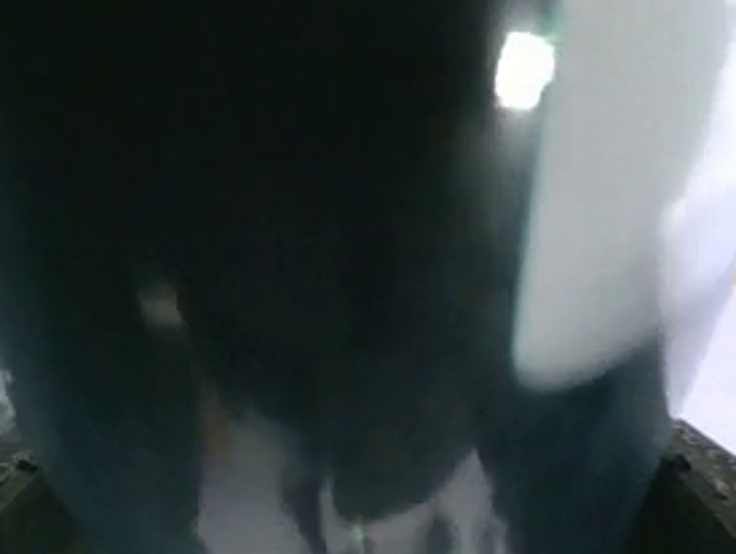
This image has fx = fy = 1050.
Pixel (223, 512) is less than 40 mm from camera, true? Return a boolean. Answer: False
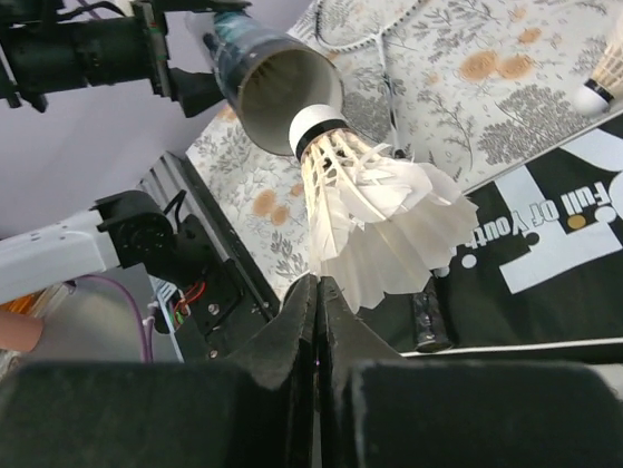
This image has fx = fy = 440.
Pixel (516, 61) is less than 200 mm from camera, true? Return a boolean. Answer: False
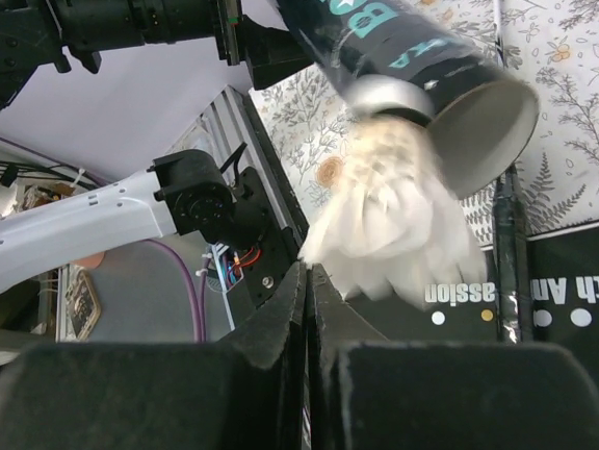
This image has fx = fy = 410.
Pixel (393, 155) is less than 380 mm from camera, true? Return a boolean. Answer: True
